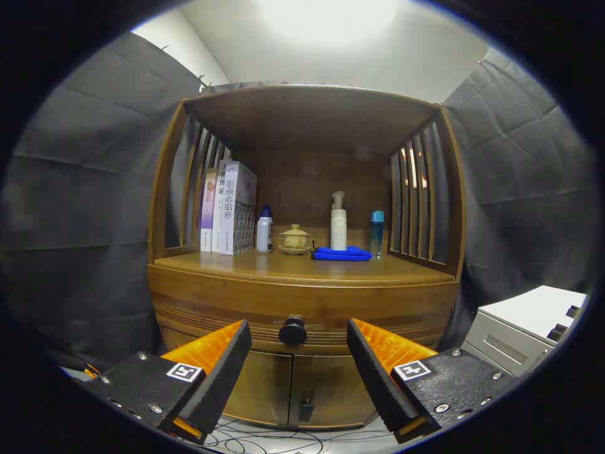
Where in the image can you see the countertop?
[291, 266]

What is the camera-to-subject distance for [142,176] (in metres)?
0.739

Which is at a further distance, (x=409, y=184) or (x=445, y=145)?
(x=409, y=184)

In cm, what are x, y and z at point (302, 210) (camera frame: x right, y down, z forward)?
(-0.1, -6.0, 64.0)

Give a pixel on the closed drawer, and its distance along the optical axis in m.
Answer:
(241,309), 0.273 m

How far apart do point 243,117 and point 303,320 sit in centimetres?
48.1

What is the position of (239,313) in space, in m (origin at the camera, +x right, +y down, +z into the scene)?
(-0.094, 0.148, 0.273)

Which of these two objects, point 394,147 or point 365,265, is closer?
point 365,265

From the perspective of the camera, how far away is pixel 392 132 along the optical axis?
43.8 centimetres

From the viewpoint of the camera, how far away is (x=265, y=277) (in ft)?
0.932

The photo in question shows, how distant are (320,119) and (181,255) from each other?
0.463 metres

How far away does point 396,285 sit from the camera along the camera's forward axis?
0.273m

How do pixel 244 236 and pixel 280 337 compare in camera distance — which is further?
pixel 244 236

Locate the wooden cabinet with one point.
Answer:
(322, 391)

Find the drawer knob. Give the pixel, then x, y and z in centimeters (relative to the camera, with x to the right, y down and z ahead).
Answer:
(292,330), at (-1.2, 15.2, 23.4)

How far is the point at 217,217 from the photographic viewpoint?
0.472m

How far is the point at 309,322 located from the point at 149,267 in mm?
290

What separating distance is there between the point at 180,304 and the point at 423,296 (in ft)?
1.296

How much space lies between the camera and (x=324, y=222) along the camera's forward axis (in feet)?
2.096

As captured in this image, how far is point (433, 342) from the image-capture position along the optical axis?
255 millimetres

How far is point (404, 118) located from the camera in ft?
1.161
